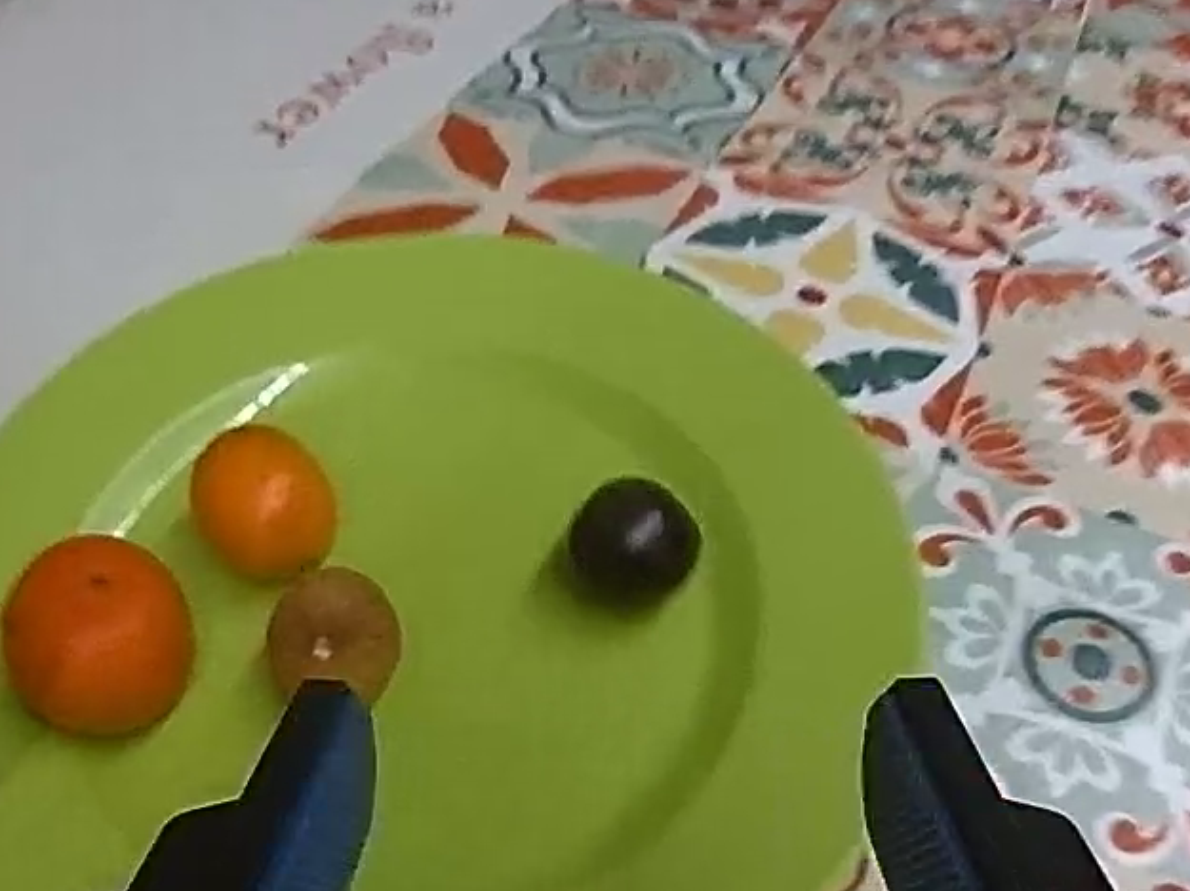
Query: If the robot shifts sideways to the camera's left, does it go toward or away from the brown-green fruit at pixel 332,631?
Result: Toward.
Query: If my eyes are on the brown-green fruit at pixel 332,631 and I'm where the camera is, should I glance right or left to spot the dark round fruit at pixel 633,539?
Result: Right.
